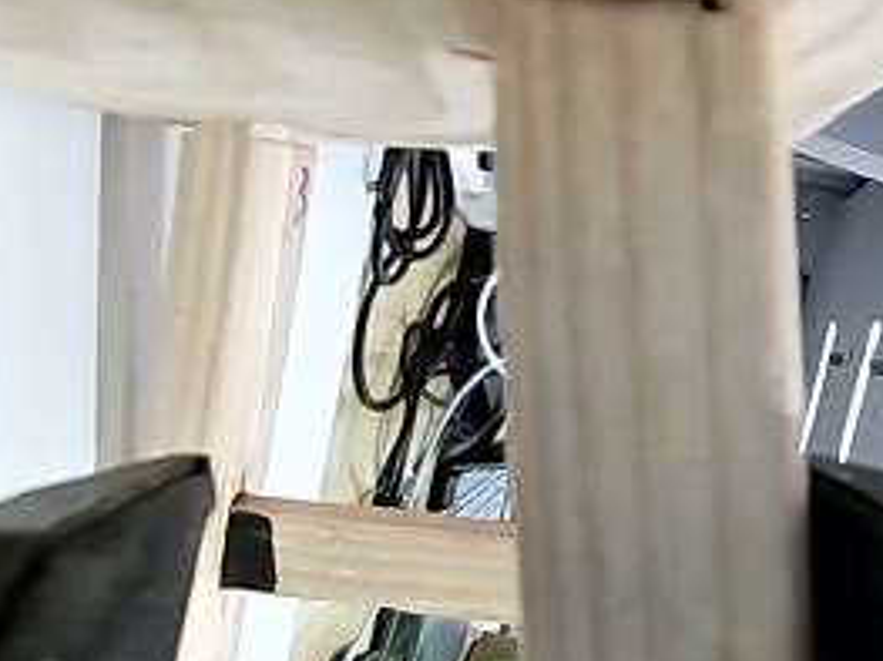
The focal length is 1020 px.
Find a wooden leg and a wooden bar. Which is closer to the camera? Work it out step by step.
Wooden leg: pixel (649, 246), depth ≈ 7.8 cm
Wooden bar: pixel (441, 565), depth ≈ 23.9 cm
Compare the depths: 7.8 < 23.9
Closer: wooden leg
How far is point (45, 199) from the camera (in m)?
0.214
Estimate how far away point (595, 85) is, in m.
0.077
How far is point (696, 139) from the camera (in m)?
0.077
